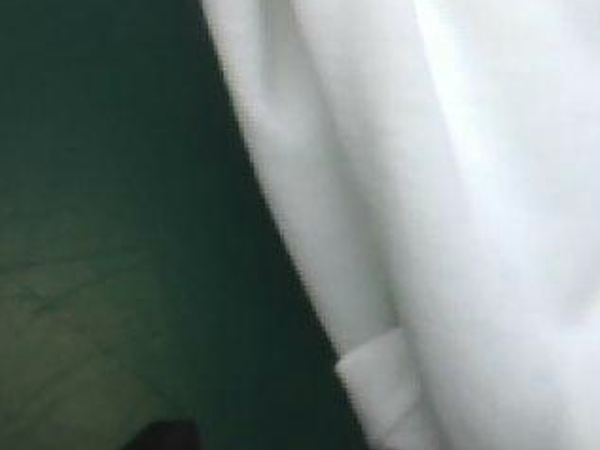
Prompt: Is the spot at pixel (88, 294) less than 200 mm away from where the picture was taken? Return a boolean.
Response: True

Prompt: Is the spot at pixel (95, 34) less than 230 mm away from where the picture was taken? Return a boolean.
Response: True

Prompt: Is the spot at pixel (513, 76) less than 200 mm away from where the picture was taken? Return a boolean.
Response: True

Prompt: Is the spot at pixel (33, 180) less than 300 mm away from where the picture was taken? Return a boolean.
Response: True

